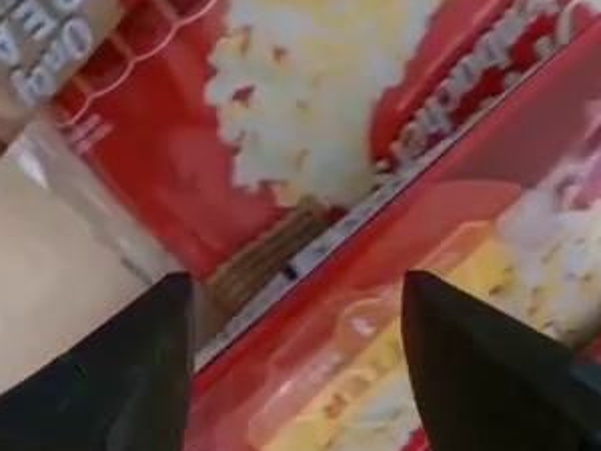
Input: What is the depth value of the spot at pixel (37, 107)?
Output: 3.9 in or so.
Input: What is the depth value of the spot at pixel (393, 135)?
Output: 5.4 in or so.
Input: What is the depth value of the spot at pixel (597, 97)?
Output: 5.6 in or so.
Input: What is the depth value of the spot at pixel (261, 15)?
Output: 4.8 in or so.
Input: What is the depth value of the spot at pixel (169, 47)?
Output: 4.6 in or so.
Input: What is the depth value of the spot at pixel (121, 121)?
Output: 4.7 in or so.
